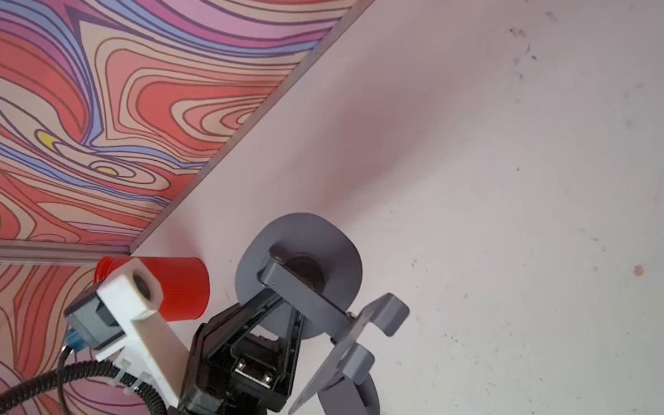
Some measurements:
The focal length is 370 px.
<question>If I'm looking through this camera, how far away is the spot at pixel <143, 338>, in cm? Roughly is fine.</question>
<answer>Close to 22 centimeters.</answer>
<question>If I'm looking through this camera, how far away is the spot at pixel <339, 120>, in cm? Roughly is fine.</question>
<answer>Close to 52 centimeters.</answer>
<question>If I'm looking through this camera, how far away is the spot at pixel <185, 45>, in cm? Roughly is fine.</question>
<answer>Close to 52 centimeters.</answer>
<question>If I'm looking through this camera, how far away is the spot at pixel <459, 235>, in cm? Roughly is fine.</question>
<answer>Close to 40 centimeters.</answer>
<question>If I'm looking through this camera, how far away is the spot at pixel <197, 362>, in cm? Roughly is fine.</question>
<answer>Close to 23 centimeters.</answer>
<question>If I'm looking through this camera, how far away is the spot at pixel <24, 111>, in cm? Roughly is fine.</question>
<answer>Close to 51 centimeters.</answer>
